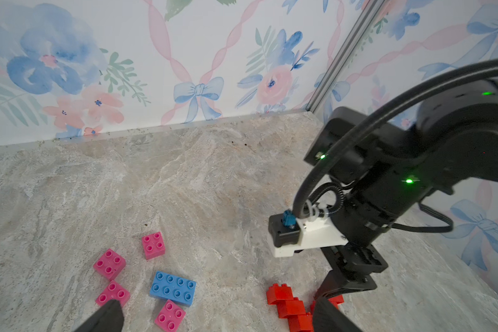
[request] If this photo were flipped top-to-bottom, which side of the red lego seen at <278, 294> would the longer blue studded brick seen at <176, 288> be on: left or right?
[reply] Left
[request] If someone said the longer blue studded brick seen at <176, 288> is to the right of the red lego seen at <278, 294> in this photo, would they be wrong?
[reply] Yes
